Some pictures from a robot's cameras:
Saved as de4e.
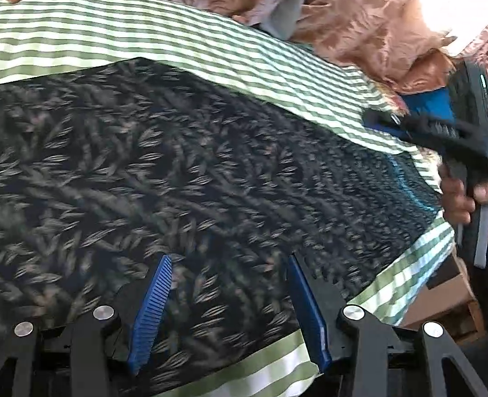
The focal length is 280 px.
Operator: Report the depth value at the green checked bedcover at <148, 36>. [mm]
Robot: 298 mm
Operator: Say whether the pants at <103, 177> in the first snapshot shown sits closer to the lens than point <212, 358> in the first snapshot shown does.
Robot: nope
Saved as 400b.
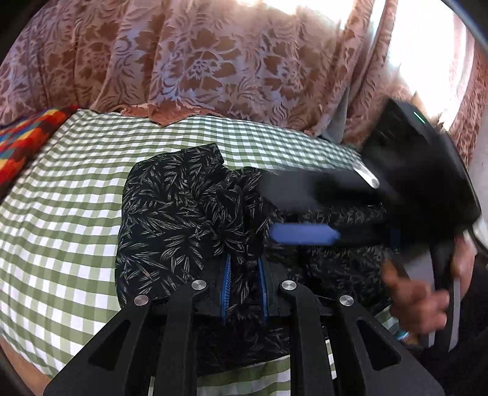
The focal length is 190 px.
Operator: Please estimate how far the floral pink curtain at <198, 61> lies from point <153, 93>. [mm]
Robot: 148 mm
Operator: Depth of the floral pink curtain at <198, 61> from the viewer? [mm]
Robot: 369 mm
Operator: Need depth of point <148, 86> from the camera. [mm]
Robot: 372 mm
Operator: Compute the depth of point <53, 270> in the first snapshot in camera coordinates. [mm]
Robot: 100 mm
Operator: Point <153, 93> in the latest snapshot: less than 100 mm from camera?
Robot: nope
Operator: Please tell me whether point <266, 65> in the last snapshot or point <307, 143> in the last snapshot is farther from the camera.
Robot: point <307, 143> in the last snapshot
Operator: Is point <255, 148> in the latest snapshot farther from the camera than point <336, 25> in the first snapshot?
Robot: nope
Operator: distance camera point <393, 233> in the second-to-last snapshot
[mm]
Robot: 304 mm
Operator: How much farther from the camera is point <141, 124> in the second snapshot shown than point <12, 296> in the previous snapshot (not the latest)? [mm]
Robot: 279 mm
